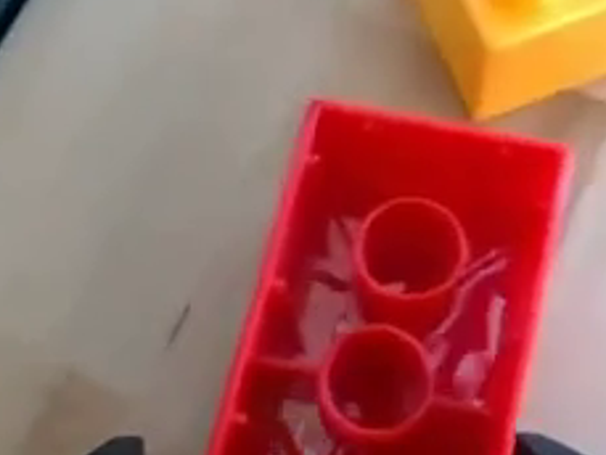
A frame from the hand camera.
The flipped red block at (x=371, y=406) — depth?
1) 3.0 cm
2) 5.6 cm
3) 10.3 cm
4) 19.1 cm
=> 3
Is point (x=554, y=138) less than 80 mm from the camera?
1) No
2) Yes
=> 1
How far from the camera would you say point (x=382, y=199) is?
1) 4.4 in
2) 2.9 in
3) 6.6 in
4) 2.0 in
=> 1
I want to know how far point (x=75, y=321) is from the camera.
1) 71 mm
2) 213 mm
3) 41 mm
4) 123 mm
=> 4
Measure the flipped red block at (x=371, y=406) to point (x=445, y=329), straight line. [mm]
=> 13 mm.
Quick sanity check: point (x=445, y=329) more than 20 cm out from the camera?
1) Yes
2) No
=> 2
